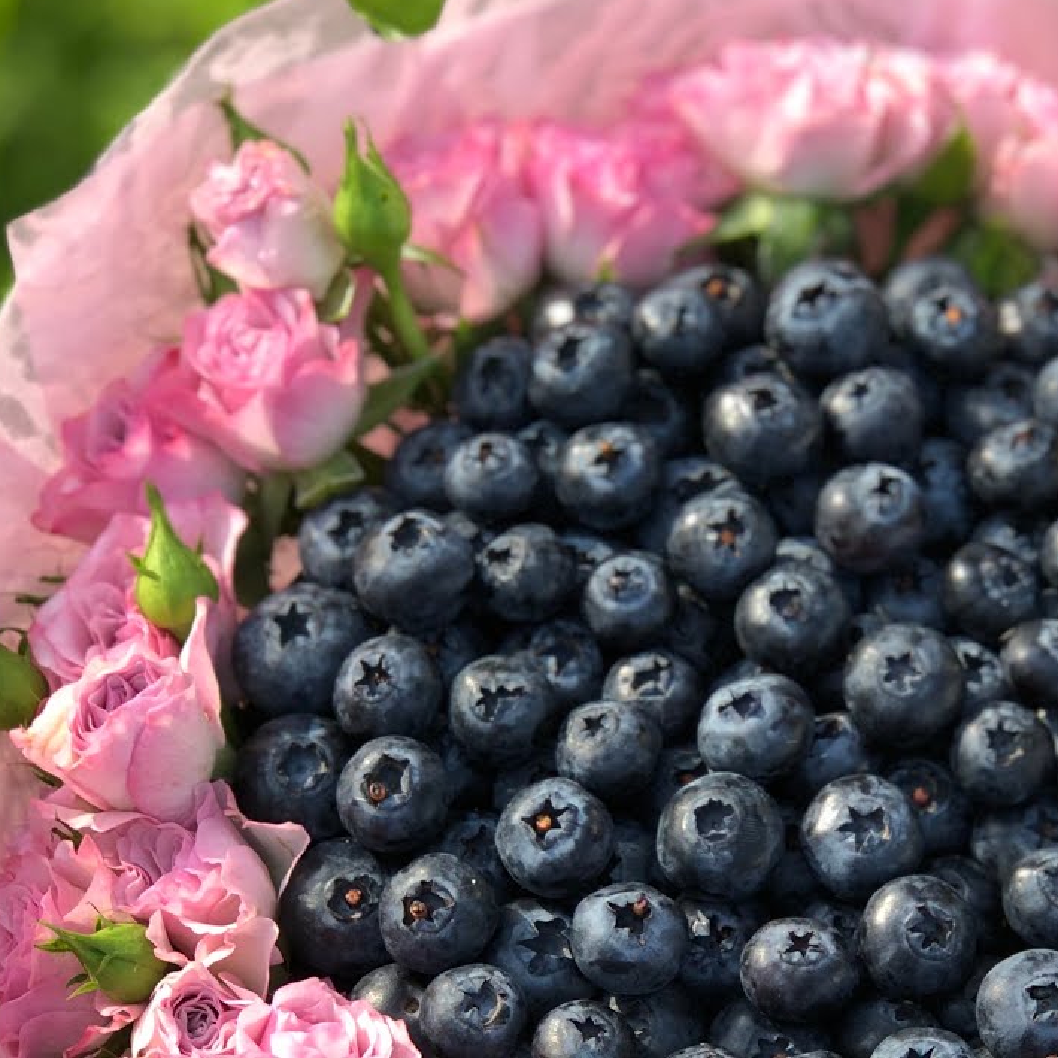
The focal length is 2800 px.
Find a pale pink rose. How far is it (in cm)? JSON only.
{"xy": [815, 117], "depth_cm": 38.6}
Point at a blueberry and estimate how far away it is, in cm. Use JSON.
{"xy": [296, 648], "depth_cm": 34.1}
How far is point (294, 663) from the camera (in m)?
0.34
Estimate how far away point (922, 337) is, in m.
0.38
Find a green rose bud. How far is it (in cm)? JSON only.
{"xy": [370, 206], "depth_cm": 35.8}
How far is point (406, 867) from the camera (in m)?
0.33
